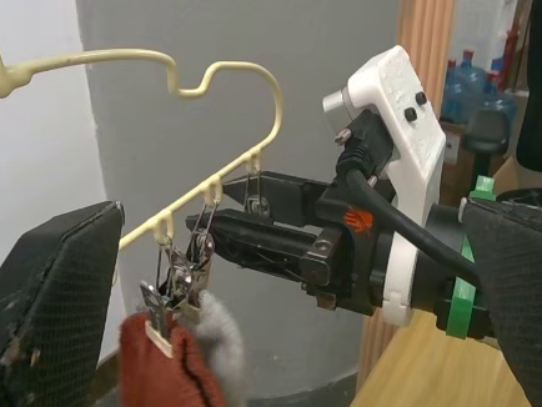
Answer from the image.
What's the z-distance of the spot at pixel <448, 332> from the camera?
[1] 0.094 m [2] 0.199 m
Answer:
2
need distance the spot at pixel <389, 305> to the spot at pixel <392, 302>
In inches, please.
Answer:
0.1 in
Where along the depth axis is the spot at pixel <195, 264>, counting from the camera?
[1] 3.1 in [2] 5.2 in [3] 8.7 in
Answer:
3
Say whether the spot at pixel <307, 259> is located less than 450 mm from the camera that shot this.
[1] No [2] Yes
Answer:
2
